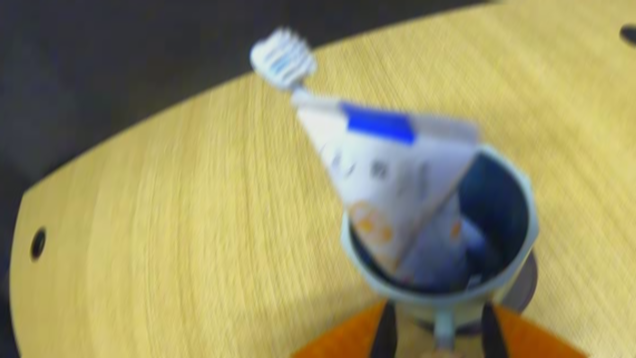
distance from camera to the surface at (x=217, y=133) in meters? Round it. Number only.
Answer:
0.43
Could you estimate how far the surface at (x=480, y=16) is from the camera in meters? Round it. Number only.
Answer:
0.39
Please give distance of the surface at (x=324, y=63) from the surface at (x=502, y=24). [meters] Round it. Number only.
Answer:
0.24
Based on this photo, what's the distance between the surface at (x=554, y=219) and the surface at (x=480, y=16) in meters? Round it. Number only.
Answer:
0.33
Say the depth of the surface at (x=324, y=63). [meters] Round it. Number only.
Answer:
0.42
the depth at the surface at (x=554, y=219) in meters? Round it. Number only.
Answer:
0.24
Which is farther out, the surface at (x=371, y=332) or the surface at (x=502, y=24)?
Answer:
surface at (x=502, y=24)
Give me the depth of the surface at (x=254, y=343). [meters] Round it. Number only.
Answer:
0.28
